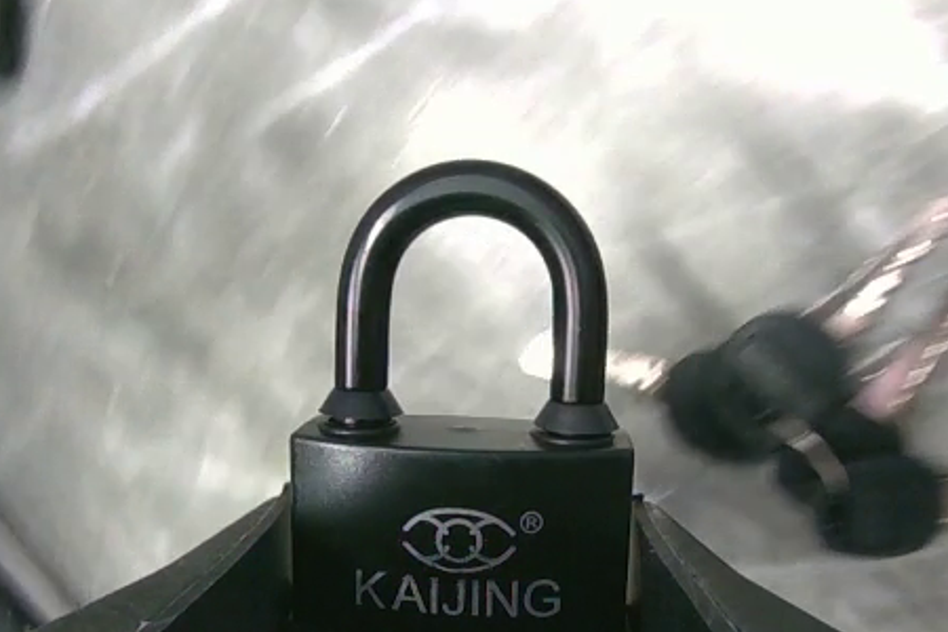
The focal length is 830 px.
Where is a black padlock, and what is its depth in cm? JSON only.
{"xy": [464, 542], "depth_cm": 11.8}
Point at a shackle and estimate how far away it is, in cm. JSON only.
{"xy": [445, 190], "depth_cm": 12.2}
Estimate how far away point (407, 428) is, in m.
0.13
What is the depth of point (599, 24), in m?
0.18
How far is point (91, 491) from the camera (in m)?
0.29
